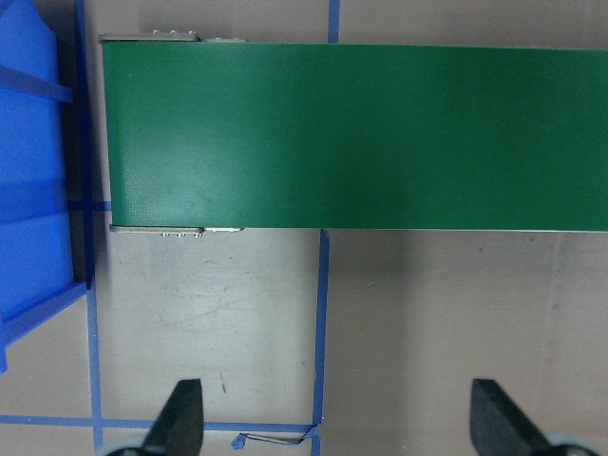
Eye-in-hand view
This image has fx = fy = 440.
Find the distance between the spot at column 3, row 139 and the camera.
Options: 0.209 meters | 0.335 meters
0.335 meters
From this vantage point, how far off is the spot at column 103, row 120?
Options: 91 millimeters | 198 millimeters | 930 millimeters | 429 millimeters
429 millimeters
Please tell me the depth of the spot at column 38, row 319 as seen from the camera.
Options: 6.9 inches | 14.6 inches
14.6 inches
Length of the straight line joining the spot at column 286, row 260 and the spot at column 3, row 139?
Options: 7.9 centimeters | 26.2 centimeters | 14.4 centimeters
26.2 centimeters
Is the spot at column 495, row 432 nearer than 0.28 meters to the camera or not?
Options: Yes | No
Yes
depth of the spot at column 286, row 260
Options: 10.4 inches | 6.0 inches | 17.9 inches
17.9 inches
